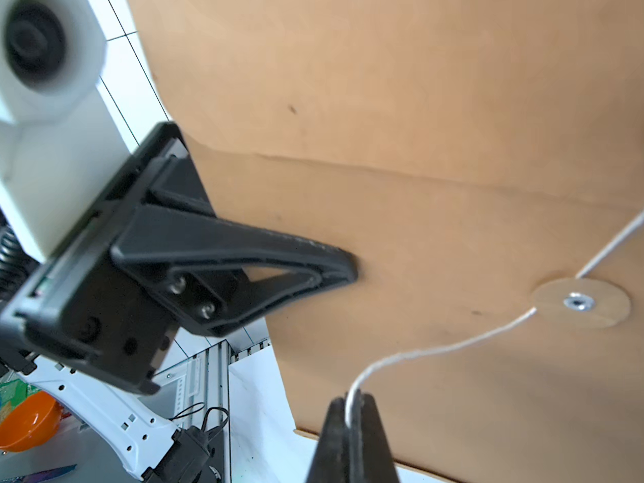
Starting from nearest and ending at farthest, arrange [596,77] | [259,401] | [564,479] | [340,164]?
1. [596,77]
2. [340,164]
3. [564,479]
4. [259,401]

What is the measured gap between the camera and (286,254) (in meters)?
0.119

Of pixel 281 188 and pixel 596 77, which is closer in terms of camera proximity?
pixel 596 77

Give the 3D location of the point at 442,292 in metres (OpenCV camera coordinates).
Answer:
(0.041, 0.016, 0.115)

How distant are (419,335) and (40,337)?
130 millimetres

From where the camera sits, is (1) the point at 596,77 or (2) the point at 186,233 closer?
(1) the point at 596,77

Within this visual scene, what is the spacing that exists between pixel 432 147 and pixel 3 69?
0.094 metres

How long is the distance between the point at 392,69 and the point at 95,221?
11.8 cm

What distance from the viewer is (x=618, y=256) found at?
0.075m

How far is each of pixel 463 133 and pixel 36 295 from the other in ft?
0.432

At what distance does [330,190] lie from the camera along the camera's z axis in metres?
0.096

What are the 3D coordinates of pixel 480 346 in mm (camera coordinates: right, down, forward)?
(63, 38, 131)

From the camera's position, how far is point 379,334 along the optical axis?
15.0cm

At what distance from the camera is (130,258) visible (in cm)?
11.8

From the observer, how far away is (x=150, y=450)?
0.468 m

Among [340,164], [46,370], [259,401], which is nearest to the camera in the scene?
[340,164]

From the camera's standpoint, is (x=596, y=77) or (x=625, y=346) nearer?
(x=596, y=77)

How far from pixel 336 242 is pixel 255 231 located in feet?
0.097

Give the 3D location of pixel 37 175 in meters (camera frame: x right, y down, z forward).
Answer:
(-0.084, -0.019, 0.109)

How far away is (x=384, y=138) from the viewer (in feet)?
0.239

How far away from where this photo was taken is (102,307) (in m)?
0.121

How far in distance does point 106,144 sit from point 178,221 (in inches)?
1.67

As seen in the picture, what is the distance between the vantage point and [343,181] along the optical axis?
0.300ft
